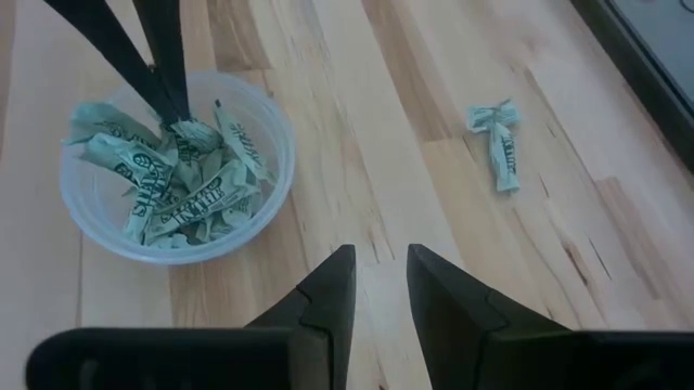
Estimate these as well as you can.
Input: Next target the translucent whitish cup seen at (92, 187): what gripper-frame move gets the fingertips there (centimetres)? Roughly is fine. Just the number. Positive means right and down and forward.
Output: [-13, 0, 6]
